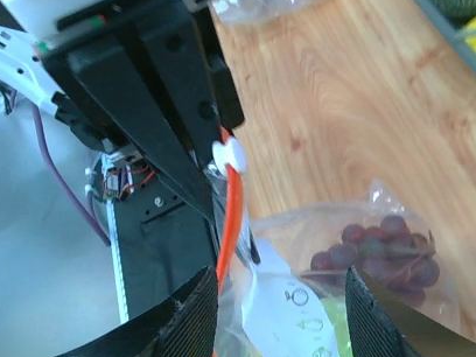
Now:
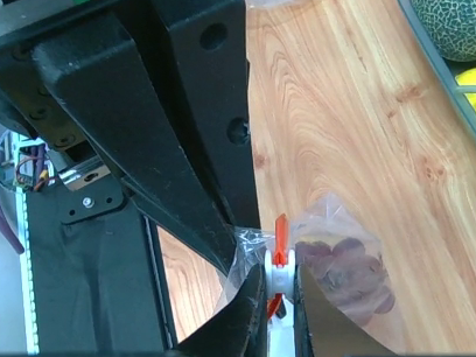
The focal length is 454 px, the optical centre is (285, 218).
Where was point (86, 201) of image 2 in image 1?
[157, 200]
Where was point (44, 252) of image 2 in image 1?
[130, 248]
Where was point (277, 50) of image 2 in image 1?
[304, 47]
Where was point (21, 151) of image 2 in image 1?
[109, 171]
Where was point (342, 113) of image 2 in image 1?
[366, 89]
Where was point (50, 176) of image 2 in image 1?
[130, 186]
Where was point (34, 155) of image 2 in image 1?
[119, 173]
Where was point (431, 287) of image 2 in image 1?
[463, 230]
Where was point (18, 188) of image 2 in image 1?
[107, 200]
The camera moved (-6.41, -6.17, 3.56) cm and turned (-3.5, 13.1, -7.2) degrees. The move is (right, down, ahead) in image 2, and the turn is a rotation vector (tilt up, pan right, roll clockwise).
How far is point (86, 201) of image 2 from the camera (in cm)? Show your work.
Match in image 1: (157, 200)
Lens distortion: small
Corrected for the turn = (157, 200) rotated by (3.5, -13.1, 7.2) degrees = (40, 144)
Shift in y = 144 - 201 = -57 px
Pixels from centre = 144 - 218 = -74 px
Depth = (focal length · move down - pixels from centre · move ahead) / shift = (454 · (-6.17) - (-74) · 3.56) / (-57) = (-2801.18 - (-263.44)) / (-57) = -2537.74 / (-57) = 44.5 cm
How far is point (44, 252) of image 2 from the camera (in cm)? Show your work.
Match in image 1: (130, 248)
Lens distortion: small
Corrected for the turn = (130, 248) rotated by (3.5, -13.1, 7.2) degrees = (1, 193)
Shift in y = 193 - 252 = -59 px
Pixels from centre = 193 - 218 = -25 px
Depth = (focal length · move down - pixels from centre · move ahead) / shift = (454 · (-6.17) - (-25) · 3.56) / (-59) = (-2801.18 - (-89)) / (-59) = -2712.18 / (-59) = 46.0 cm
